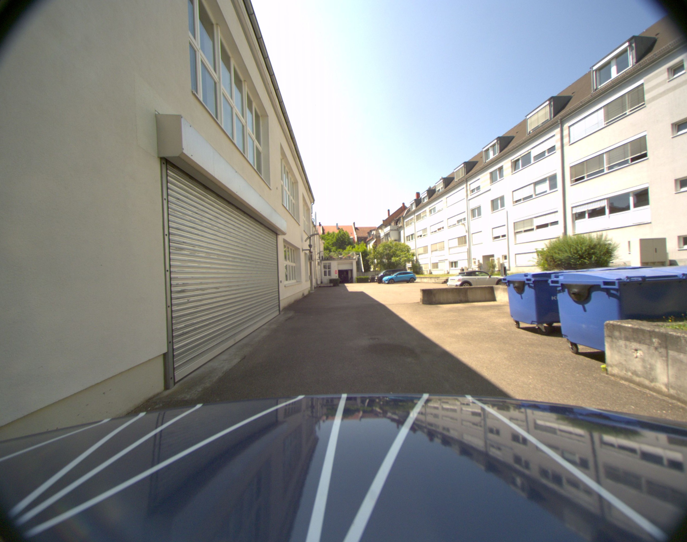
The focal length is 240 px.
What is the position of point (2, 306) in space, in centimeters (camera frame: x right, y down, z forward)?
(-251, 24, 177)

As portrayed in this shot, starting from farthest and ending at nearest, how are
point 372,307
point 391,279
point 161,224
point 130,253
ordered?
1. point 391,279
2. point 372,307
3. point 161,224
4. point 130,253

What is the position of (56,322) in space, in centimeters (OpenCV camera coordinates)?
(-251, 42, 210)

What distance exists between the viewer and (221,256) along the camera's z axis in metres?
5.14

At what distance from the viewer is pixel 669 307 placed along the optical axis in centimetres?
307

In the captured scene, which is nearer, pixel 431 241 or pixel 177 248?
pixel 177 248

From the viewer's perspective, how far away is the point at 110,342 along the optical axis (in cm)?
257

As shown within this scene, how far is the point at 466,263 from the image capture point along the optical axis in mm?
31231

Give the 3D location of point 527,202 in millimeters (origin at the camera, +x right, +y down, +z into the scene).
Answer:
(16586, -6453, 21918)

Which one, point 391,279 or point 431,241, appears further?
point 431,241

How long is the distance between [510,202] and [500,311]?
812 inches

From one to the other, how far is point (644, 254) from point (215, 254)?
15609 mm

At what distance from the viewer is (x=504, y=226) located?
24712 mm

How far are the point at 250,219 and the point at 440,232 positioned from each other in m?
35.4

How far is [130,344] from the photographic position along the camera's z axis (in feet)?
9.18

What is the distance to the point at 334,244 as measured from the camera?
7032 cm

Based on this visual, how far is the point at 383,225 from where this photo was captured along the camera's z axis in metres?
65.1

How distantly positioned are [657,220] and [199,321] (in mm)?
22782

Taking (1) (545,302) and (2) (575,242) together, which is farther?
(2) (575,242)

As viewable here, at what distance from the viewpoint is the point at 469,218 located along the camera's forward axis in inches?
1183

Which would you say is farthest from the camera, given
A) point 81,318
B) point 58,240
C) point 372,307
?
point 372,307

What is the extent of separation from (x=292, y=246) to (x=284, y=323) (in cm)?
525

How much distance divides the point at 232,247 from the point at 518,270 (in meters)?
26.1
